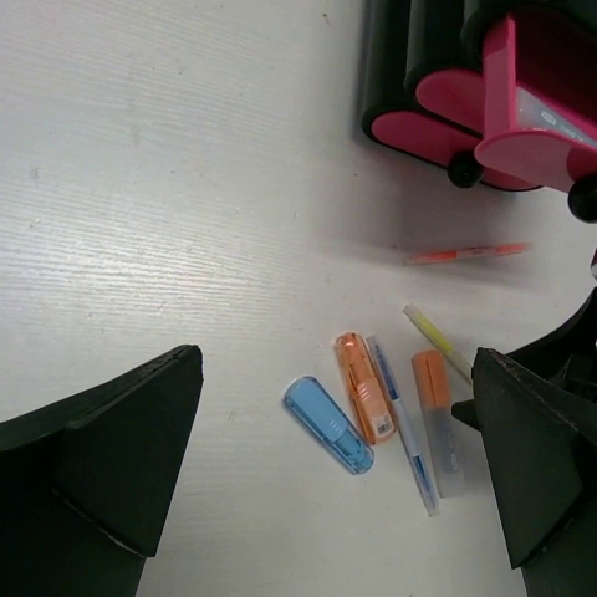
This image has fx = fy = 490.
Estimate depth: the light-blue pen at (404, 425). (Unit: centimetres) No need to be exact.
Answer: Close to 38 cm.
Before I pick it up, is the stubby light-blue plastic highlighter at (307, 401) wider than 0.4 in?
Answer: Yes
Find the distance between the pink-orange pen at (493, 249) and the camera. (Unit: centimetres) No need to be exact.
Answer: Roughly 46 cm.
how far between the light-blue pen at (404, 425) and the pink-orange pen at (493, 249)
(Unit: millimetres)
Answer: Best guess: 189 mm.
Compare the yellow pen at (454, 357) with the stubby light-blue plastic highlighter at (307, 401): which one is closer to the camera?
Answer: The stubby light-blue plastic highlighter, by the look of it.
